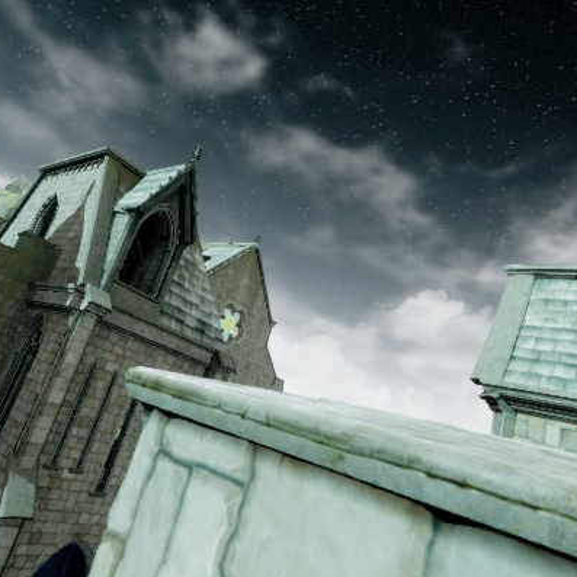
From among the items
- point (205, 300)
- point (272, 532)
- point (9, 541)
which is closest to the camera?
point (272, 532)

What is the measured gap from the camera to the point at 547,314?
14397 millimetres

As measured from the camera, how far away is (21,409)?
14.6 meters

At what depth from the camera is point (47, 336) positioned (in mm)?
15534

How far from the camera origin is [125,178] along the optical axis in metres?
19.0

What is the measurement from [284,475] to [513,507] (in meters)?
0.45

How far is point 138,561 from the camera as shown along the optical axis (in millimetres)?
1132

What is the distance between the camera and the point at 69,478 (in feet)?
51.1

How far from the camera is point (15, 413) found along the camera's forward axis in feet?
48.1

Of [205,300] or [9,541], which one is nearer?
[9,541]

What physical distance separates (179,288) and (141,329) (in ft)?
9.44

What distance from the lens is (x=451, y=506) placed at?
0.77 metres

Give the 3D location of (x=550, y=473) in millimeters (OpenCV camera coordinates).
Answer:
(413, 292, 782)

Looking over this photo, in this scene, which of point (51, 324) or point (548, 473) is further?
point (51, 324)

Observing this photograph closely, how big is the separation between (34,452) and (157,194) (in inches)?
376

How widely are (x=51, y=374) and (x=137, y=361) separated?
339cm

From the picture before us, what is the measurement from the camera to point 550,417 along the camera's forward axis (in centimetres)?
1233

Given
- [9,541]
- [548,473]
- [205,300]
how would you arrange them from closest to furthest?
[548,473] < [9,541] < [205,300]

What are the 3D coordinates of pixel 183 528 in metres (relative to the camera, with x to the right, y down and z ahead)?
(-0.25, 0.55, 1.09)

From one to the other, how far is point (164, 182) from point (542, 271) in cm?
1360

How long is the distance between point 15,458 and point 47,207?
456 inches

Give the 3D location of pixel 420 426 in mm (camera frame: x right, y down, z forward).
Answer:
(315, 332, 1165)
